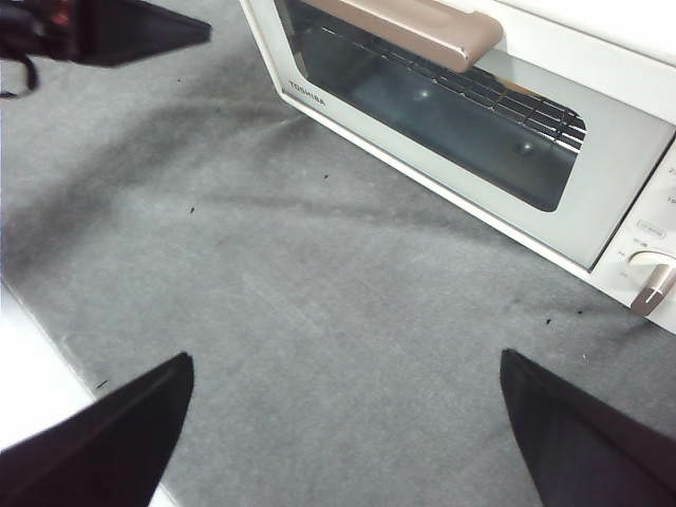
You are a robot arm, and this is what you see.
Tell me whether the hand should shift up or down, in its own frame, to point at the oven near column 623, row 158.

Up.

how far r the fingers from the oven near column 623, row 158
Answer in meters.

Approx. 0.175 m.

